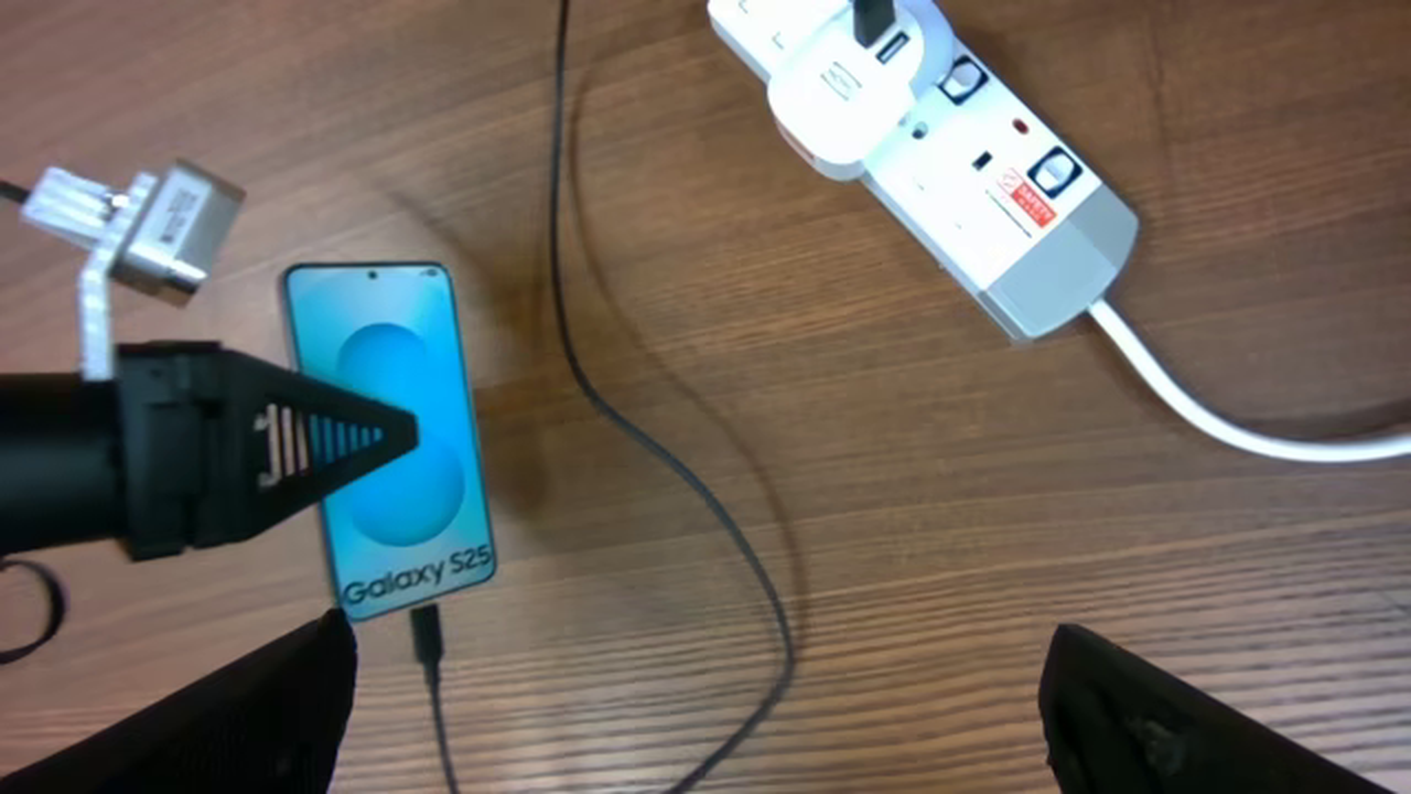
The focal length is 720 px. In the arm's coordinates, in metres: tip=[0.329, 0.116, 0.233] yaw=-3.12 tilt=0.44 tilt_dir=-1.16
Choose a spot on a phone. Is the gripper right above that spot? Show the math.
Phone: pixel (375, 331)
Spot straight below the gripper: (792, 459)
Gap right in the image ≈ -0.170 m
Gap up in the image ≈ 0.056 m
Image right, in the arm's axes = (cos(yaw), sin(yaw)) = (cos(-3.12), sin(-3.12)) = (-1.000, -0.022)
Image up, in the arm's axes = (-sin(yaw), cos(yaw)) = (0.022, -1.000)
Move = gap right × image right + gap up × image up = -0.170 × (-1.000, -0.022) + 0.056 × (0.022, -1.000) = (0.171, -0.052) m
Target = tip + move = (0.329, 0.116) + (0.171, -0.052) = (0.500, 0.064) m
Distance to move = √(0.171² + (-0.052)²) = 0.179 m
Lined up (within 0.02 m)? 0.179 ≥ 0.02, so no
